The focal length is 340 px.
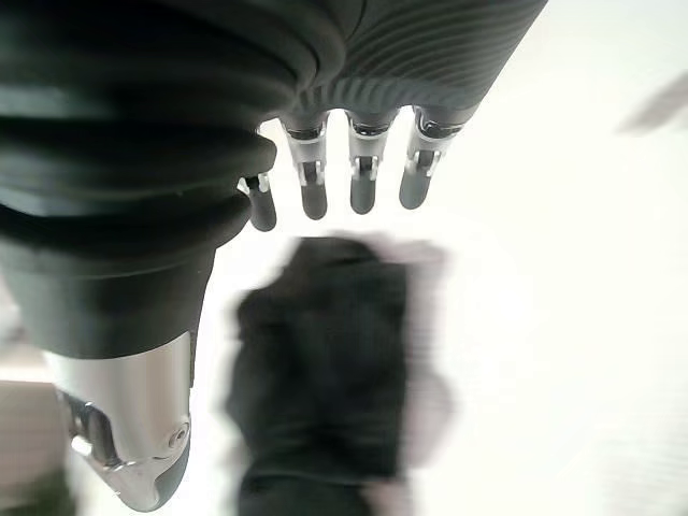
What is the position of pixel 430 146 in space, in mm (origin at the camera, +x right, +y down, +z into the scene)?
(38, -48, 128)

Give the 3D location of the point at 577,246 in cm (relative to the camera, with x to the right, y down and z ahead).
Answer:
(17.0, -1.9, 23.3)

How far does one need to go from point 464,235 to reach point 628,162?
0.110m

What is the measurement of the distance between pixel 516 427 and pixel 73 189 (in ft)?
0.927

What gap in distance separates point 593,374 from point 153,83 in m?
0.283

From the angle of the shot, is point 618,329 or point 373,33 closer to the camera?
point 373,33

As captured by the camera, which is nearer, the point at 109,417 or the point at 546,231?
the point at 109,417

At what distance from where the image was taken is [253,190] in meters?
0.147

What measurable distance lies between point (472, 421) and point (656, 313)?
13.5 centimetres

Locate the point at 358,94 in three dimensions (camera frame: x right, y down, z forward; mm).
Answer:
(8, -46, 87)

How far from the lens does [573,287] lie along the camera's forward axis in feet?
0.760

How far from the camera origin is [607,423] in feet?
0.719

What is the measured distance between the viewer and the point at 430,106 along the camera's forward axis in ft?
0.318

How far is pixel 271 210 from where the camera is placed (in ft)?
0.537

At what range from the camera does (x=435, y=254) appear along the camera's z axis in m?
0.281

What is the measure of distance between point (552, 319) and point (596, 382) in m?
0.047

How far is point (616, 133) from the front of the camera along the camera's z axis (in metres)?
0.231

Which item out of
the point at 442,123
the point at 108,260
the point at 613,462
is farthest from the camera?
the point at 613,462

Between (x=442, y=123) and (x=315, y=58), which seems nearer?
(x=315, y=58)

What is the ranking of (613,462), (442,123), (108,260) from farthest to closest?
(613,462) → (442,123) → (108,260)

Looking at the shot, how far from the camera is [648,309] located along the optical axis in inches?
8.42

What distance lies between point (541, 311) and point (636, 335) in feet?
0.178

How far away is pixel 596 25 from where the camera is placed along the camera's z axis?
251 mm
